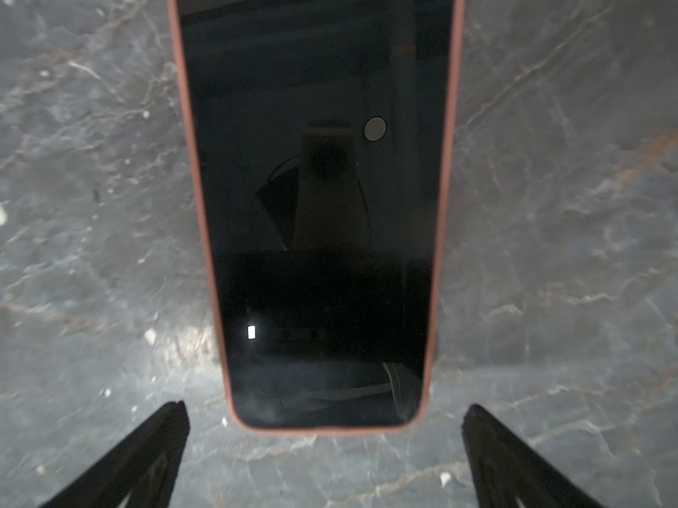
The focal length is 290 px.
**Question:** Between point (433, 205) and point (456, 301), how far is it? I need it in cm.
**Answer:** 3.5 cm.

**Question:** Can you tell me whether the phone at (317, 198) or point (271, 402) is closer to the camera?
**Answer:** The phone at (317, 198).

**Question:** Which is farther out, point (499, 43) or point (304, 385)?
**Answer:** Point (304, 385).

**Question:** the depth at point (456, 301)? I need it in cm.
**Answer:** 10.7 cm.

